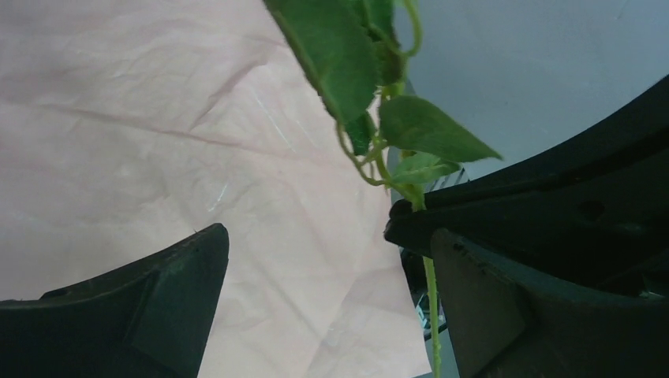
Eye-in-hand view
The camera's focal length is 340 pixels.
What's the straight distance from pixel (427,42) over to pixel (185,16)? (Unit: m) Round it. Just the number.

0.43

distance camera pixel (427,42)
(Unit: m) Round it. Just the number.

0.61

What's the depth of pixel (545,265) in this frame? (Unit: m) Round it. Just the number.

0.14

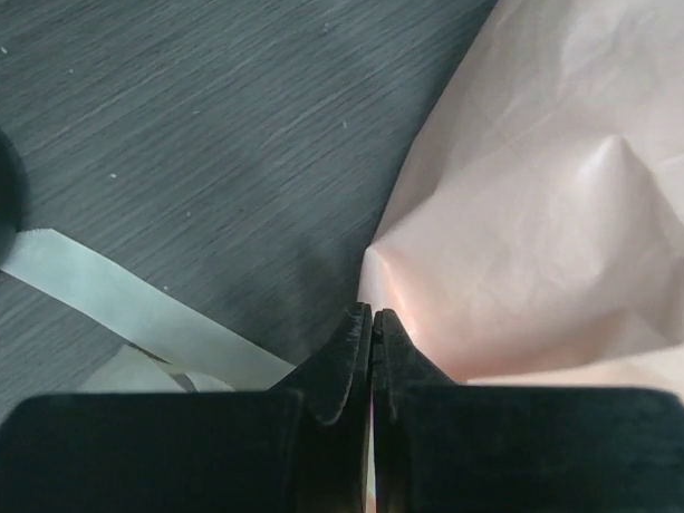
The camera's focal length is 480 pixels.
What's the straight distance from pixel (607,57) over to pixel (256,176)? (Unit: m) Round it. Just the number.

0.14

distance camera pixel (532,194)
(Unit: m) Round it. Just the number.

0.14

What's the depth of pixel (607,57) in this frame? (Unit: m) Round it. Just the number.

0.14

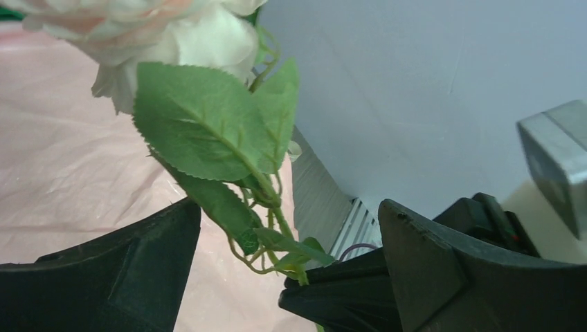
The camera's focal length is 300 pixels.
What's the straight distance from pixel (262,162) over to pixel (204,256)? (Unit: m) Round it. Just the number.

0.35

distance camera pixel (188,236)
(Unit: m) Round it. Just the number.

0.13

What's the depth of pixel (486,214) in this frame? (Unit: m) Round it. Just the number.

0.15

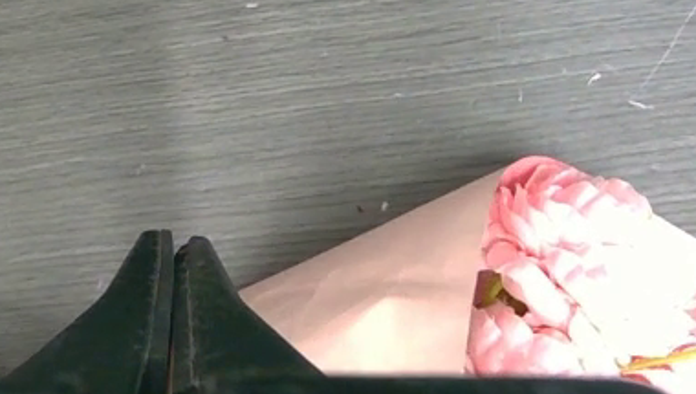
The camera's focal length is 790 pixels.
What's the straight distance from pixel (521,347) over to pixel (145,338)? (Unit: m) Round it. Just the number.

0.18

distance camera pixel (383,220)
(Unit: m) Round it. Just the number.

0.30

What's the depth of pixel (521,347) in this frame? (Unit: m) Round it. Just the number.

0.25

